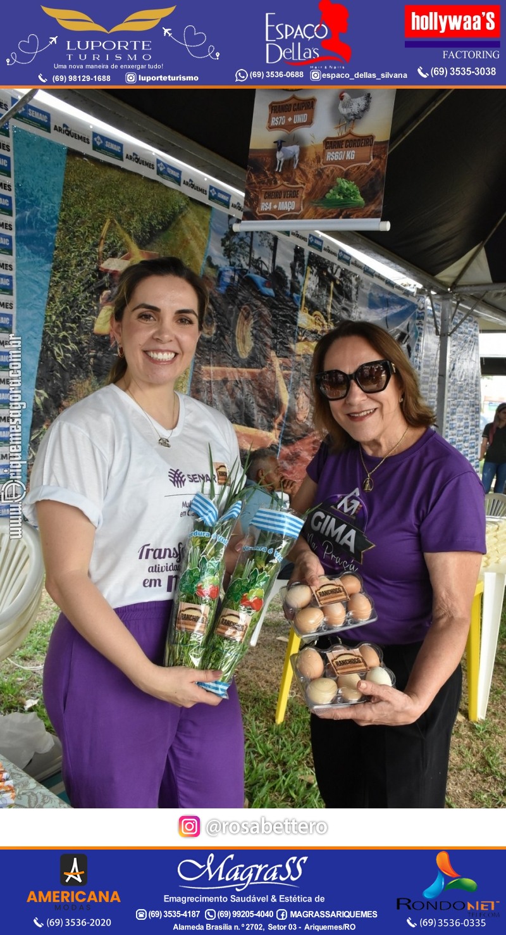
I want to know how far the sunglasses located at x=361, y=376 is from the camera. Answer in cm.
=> 139.2 cm
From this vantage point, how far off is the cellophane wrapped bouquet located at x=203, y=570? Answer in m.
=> 1.172 m
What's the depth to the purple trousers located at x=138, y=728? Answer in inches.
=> 47.9 in
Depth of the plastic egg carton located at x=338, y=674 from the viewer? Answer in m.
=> 1.256 m
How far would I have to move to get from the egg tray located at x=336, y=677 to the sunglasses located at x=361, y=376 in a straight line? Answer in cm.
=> 53.7 cm
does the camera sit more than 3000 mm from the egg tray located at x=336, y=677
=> no
